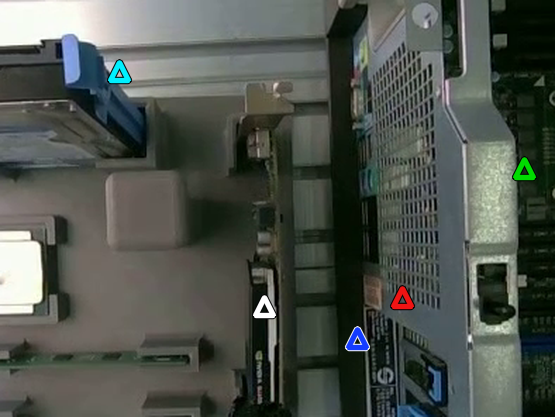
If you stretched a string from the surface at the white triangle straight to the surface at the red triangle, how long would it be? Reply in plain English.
A straight line from the surface at the white triangle to the surface at the red triangle would be 2.6 inches long.
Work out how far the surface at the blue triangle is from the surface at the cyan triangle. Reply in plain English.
From the surface at the blue triangle to the surface at the cyan triangle it is 8.7 inches.
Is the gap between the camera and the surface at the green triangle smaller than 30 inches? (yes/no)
Yes
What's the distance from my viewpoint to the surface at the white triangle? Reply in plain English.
The picture puts the surface at the white triangle at a depth of 10.5 inches.
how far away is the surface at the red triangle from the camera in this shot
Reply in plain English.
From the lens, the surface at the red triangle is about 10.2 inches away.
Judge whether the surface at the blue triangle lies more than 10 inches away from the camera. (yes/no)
Yes
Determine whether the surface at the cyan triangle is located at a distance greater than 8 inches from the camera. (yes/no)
Yes
